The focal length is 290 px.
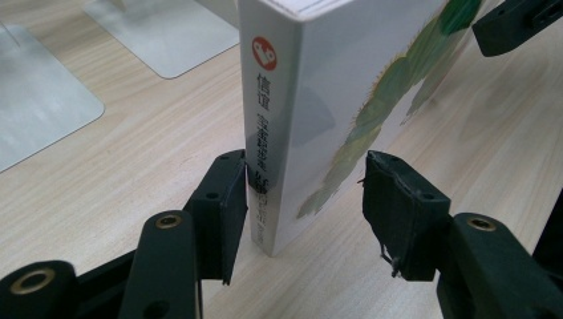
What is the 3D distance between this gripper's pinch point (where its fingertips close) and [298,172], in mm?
36

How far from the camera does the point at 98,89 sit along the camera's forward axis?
0.20 metres

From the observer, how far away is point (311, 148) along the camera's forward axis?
2.90 inches

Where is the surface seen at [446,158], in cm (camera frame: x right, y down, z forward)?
(11.3, -0.1, 19.5)

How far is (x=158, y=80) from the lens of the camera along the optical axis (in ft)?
0.70

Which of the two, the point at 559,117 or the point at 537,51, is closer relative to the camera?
the point at 559,117

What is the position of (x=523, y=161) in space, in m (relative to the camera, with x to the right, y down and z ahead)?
(0.170, 0.001, 0.201)

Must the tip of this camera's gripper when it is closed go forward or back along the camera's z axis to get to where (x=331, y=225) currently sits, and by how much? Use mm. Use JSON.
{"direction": "forward", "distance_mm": 49}

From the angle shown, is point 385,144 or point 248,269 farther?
point 385,144

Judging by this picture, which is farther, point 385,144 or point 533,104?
point 533,104

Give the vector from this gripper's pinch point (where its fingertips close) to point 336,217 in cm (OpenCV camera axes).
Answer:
(2.2, 2.6, 5.2)

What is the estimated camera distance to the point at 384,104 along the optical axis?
104 mm

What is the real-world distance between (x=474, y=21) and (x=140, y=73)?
222 millimetres

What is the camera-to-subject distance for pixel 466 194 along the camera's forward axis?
0.595 ft

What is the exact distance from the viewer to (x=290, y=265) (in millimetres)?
149

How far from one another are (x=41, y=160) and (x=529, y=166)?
31.7 cm

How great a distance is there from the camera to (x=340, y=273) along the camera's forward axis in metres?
0.15

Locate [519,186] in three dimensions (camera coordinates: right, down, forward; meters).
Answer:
(0.157, 0.018, 0.189)

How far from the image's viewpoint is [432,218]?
0.07m

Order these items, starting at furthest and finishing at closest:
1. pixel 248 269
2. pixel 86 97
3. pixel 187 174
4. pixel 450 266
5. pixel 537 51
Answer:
pixel 537 51, pixel 86 97, pixel 187 174, pixel 248 269, pixel 450 266

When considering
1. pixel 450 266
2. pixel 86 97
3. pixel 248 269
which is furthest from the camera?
pixel 86 97

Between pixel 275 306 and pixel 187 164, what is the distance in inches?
3.76

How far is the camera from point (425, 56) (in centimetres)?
12.5

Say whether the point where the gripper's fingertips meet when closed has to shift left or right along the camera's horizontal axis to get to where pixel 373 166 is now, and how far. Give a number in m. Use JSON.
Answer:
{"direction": "right", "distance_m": 0.020}

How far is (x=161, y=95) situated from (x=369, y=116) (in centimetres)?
16.3

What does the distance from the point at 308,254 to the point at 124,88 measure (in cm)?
17.3

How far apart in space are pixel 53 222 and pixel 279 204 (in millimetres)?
139
